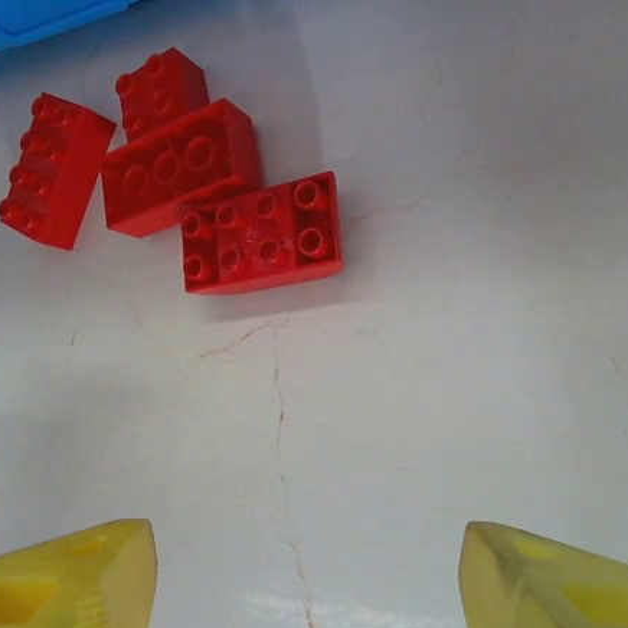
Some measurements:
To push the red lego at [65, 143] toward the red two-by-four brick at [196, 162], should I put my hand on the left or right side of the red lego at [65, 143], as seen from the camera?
Left.
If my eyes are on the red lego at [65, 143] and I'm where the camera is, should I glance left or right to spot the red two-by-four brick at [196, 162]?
Right.
